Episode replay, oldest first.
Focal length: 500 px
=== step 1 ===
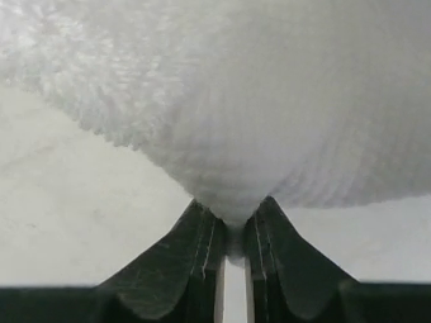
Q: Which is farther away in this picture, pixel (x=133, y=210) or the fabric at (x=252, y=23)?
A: pixel (x=133, y=210)
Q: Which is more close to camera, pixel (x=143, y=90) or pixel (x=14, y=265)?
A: pixel (x=143, y=90)
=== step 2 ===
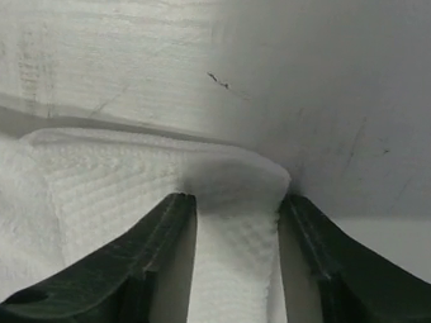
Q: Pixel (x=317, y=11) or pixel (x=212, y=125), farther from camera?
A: pixel (x=212, y=125)
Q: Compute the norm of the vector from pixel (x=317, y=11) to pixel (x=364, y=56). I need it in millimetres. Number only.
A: 15
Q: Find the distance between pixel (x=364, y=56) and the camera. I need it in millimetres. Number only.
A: 110
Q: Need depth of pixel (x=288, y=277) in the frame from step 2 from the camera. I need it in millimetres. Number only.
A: 121
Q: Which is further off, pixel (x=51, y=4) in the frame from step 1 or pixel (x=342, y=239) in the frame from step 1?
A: pixel (x=342, y=239) in the frame from step 1
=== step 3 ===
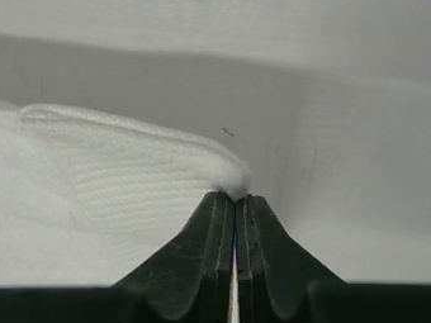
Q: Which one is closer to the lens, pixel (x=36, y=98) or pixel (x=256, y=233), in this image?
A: pixel (x=256, y=233)
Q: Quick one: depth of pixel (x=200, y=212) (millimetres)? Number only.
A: 122
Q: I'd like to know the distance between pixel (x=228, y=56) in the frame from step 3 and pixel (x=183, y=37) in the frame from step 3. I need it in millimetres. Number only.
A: 20
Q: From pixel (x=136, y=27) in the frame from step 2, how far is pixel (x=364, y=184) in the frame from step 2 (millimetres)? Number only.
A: 72
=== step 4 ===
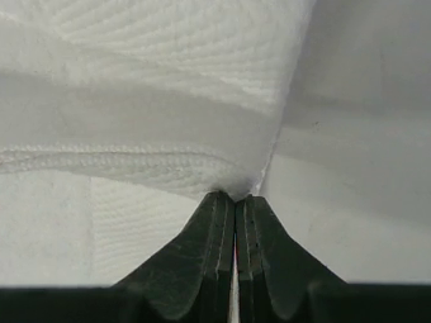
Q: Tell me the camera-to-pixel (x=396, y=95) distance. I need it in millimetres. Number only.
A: 158
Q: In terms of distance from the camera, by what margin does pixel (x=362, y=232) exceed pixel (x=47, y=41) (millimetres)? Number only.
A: 33
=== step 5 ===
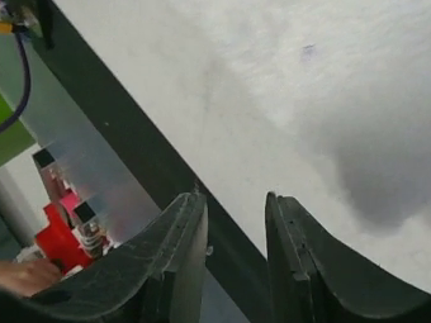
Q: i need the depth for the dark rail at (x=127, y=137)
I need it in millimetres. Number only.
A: 421
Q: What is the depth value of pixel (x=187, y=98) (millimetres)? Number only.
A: 277
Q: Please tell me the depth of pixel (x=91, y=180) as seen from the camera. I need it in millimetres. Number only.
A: 681
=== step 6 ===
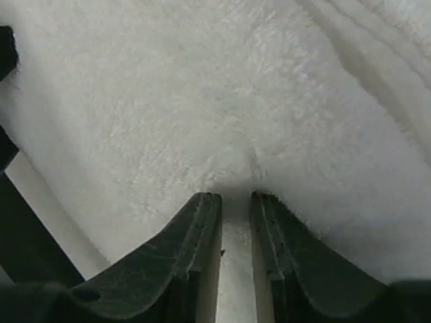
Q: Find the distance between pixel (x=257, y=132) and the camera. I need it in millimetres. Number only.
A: 138
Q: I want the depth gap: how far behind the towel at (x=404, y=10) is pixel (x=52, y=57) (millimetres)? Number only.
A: 48
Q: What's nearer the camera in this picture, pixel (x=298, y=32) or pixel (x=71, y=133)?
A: pixel (x=298, y=32)
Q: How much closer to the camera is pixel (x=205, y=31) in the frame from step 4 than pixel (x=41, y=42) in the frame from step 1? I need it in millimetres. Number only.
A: 31
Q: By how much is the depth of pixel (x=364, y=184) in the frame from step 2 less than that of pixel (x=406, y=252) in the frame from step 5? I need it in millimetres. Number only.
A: 57
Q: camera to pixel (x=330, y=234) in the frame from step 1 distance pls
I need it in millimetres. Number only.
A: 243
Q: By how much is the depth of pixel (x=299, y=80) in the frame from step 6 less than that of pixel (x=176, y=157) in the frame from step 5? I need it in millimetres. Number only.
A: 221
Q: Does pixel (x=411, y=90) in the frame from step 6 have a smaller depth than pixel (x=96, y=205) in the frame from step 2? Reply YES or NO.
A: YES.
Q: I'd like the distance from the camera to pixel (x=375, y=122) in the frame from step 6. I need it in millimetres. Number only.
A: 128
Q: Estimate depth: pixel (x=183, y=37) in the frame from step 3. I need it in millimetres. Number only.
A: 201
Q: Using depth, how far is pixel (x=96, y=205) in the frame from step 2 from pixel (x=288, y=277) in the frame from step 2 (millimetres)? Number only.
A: 62
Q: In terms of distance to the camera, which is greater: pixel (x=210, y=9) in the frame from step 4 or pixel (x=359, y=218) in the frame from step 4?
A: pixel (x=359, y=218) in the frame from step 4
